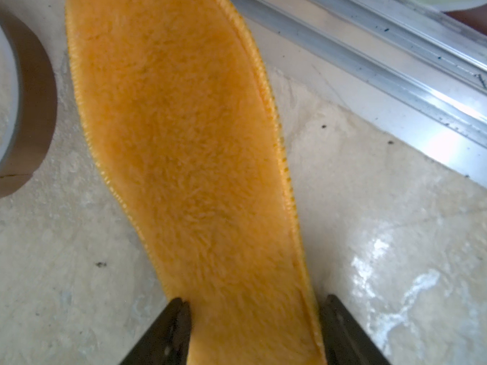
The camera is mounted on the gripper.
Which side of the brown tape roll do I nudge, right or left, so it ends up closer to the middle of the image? Left.
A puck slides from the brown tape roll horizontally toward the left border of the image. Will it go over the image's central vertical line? No.
